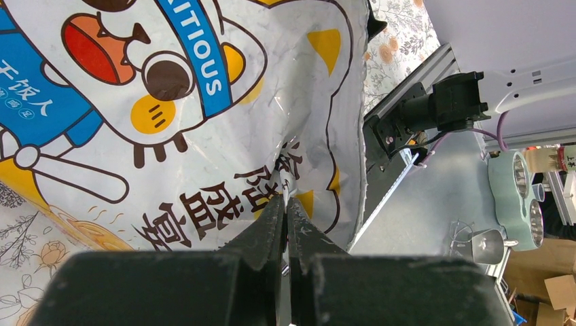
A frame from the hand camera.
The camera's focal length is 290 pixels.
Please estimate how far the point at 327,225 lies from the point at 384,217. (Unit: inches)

15.5 inches

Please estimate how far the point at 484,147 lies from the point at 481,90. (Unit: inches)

17.7 inches

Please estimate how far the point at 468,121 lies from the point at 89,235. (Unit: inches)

19.5 inches

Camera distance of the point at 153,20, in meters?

0.140 meters

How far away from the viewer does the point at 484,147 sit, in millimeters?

789 millimeters

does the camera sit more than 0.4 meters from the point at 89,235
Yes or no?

No

